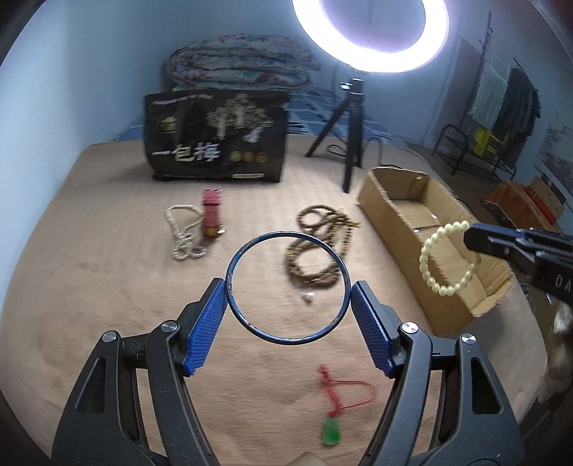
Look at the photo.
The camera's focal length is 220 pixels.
Which is closest to the camera between the spot at (125, 157) and the spot at (458, 207)? spot at (458, 207)
If you stretched a string from the spot at (227, 179) straight to the spot at (235, 282), how long would it be (millimeters)? Leave out the unit. 192
What's the depth of the spot at (112, 153) in this frame (millimeters)? Leave out the unit. 370
Find the depth of the spot at (235, 282). Give it in millimeters. Leave out the unit. 223
Is it the spot at (227, 179) or the spot at (120, 236) that's farther from the camera? spot at (227, 179)
What's the z-distance of the spot at (173, 314) from the camera (millimeters)? Leave out the unit. 184
What is the distance between the spot at (125, 157) and the spot at (173, 314), measured point to point (millimeters)? Leave out the unit. 382
